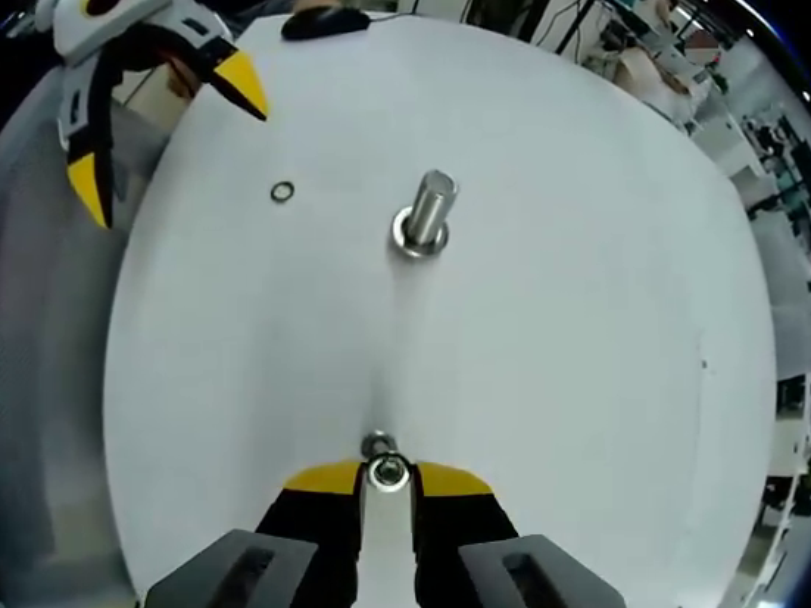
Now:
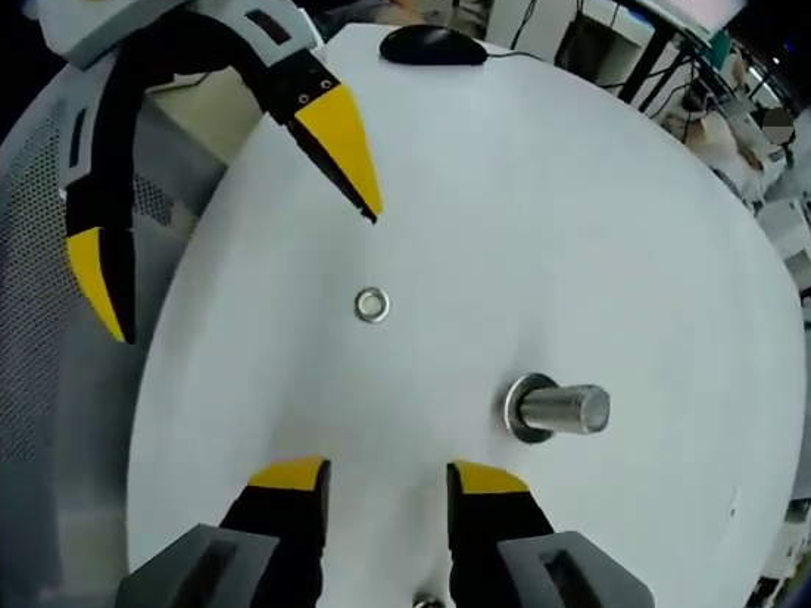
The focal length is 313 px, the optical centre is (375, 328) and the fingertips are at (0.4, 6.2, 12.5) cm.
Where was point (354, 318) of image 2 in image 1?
[270, 201]
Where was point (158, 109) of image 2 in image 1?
[117, 101]
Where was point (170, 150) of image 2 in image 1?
[126, 131]
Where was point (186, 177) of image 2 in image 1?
[139, 149]
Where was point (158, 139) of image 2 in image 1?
[118, 122]
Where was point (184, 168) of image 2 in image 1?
[137, 143]
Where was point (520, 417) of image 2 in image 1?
[409, 238]
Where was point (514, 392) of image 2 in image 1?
[399, 217]
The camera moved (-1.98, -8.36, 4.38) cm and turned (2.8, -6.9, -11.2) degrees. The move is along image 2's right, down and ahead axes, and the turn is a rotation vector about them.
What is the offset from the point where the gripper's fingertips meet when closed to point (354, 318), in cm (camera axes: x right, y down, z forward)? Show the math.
Match in image 1: (270, 201)
Lens distortion: too large to triangulate
Depth by eye ≈ 17.0 cm
Right of the camera = (x - centre x) * depth / focal length = (354 - 375) * 17.0 / 313 = -1.1 cm
Down from the camera = (y - centre y) * depth / focal length = (318 - 328) * 17.0 / 313 = -0.5 cm
From the fingertips = (right, down, depth) - fingertips = (-1.1, -0.5, 17.0) - (0.4, 6.2, 12.5) = (-1.5, -6.7, 4.5) cm
Would the fingertips close on that exact spot? no
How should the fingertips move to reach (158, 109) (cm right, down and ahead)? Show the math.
Match in image 1: (117, 101)
Lens distortion: too large to triangulate
Depth by eye ≈ 13.4 cm
Right of the camera ≈ -14.8 cm
Down from the camera ≈ -15.0 cm
From the fingertips = (right, down, depth) - fingertips = (-14.8, -15.0, 13.4) - (0.4, 6.2, 12.5) = (-15.2, -21.2, 0.9) cm
Would the fingertips close on that exact spot? no
